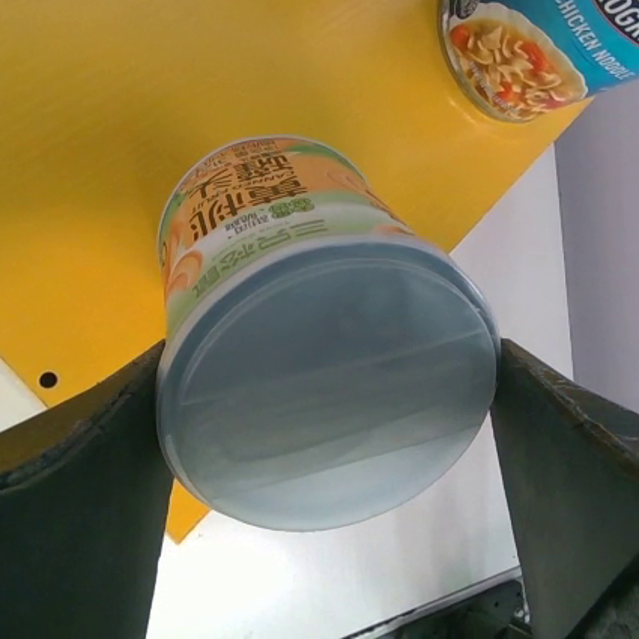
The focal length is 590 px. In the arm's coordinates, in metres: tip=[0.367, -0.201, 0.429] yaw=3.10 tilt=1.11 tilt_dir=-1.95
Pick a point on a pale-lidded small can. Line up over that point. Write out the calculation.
Pale-lidded small can: pixel (328, 375)
Going straight down, the gripper lands at: (338, 352)
Error right in the picture ≈ -0.021 m
Error up in the picture ≈ -0.005 m
Picture right, in the arm's axes = (cos(yaw), sin(yaw)) = (cos(3.10), sin(3.10)) = (-0.999, 0.042)
Picture up, in the arm's axes = (-sin(yaw), cos(yaw)) = (-0.042, -0.999)
Move = error right * picture right + error up * picture up = -0.021 * (-0.999, 0.042) + (-0.005) * (-0.042, -0.999) = (0.021, 0.004) m
New position = tip + move = (0.367, -0.201) + (0.021, 0.004) = (0.388, -0.197) m
Length of the move = sqrt(0.021^2 + 0.004^2) = 0.021 m
Lined up before the move (within 0.02 m)? 0.021 >= 0.02, so no
